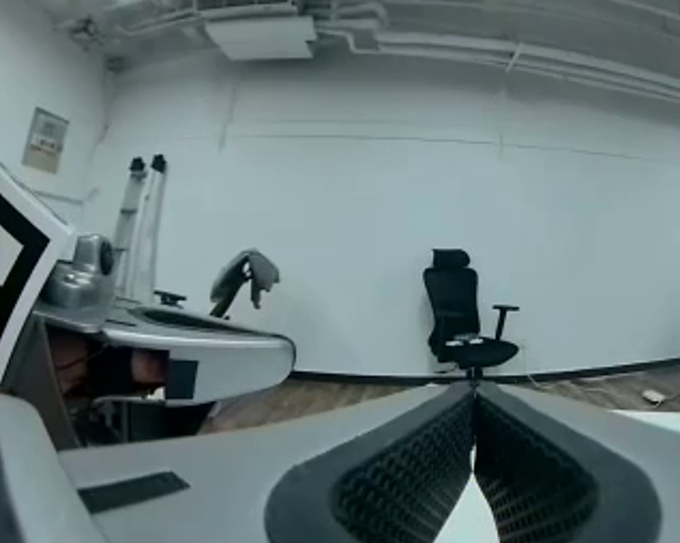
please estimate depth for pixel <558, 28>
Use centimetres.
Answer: 191.6 centimetres
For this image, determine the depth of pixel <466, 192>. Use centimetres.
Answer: 244.2 centimetres
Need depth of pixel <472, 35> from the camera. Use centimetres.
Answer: 213.5 centimetres
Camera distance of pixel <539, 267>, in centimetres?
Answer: 231.5 centimetres
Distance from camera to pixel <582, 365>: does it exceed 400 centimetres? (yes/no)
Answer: no
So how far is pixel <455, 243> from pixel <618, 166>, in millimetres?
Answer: 1721 millimetres
